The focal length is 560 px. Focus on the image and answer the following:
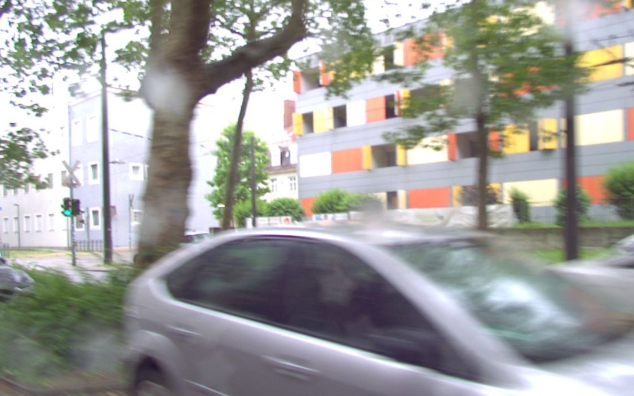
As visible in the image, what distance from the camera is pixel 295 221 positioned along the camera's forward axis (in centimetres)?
3363

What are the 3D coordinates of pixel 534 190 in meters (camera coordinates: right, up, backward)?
(10.52, 0.37, -26.84)

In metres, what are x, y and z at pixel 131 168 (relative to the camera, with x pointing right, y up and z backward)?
(-15.65, 2.42, -48.29)

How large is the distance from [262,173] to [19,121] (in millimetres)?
18745

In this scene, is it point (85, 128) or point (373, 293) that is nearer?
point (373, 293)

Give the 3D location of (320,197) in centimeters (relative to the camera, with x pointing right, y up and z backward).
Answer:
(26, 1, -3655)

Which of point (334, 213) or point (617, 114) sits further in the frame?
point (334, 213)

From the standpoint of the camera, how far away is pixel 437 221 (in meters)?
30.5

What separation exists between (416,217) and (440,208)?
163 cm

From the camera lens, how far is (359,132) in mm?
34468

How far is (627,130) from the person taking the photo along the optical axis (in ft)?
79.4

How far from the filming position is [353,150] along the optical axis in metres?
34.8

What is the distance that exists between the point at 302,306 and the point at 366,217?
25935 millimetres

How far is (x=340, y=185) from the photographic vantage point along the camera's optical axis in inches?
1395

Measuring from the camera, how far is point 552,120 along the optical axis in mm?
11373

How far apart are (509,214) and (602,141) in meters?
5.37

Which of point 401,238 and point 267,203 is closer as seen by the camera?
point 401,238

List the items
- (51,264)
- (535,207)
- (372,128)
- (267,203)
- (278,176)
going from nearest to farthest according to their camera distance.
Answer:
(535,207)
(372,128)
(267,203)
(51,264)
(278,176)

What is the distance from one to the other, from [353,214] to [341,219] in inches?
83.0

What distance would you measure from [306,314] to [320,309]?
0.08 m

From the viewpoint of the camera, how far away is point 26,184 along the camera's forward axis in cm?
1421

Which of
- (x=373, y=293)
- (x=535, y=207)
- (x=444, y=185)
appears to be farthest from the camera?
(x=444, y=185)

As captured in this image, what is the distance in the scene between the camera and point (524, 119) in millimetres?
11689
